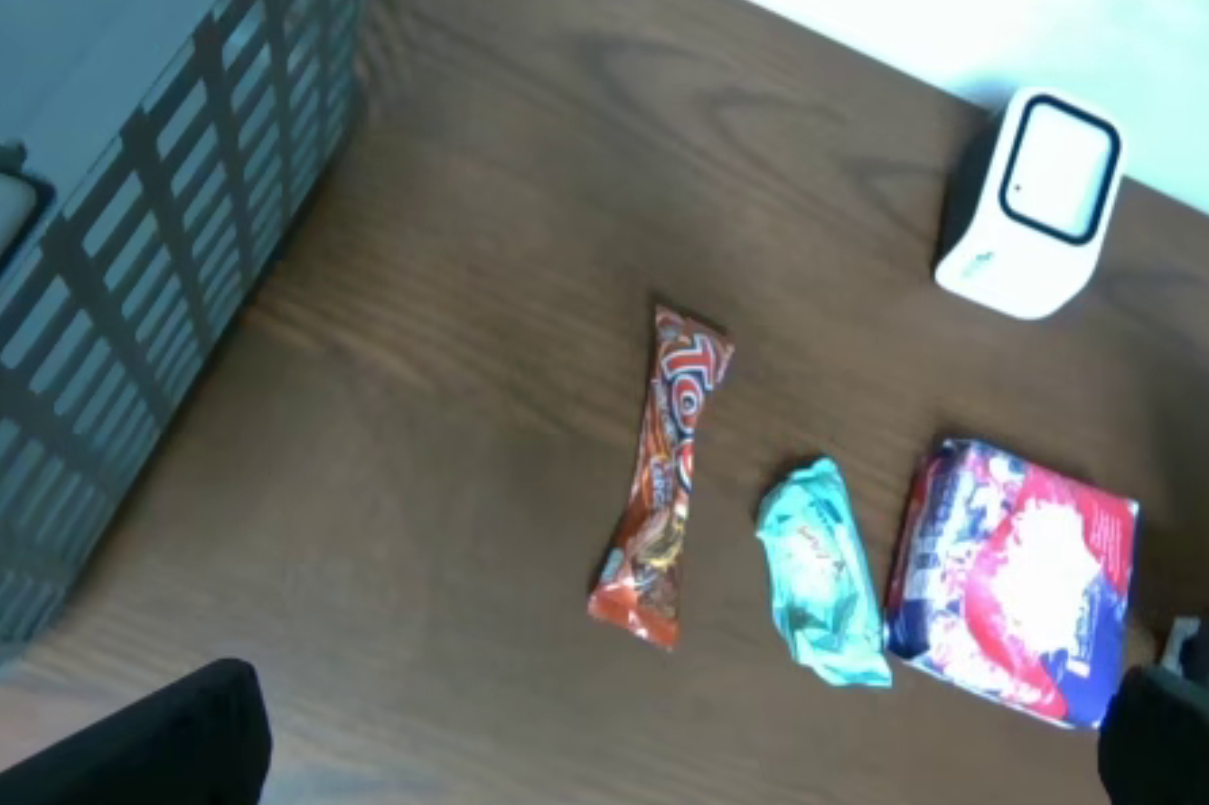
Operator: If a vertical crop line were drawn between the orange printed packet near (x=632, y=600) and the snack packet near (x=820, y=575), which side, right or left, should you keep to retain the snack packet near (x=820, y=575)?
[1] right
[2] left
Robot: [1] right
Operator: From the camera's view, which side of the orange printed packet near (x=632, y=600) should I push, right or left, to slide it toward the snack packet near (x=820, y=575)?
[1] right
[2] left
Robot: [2] left
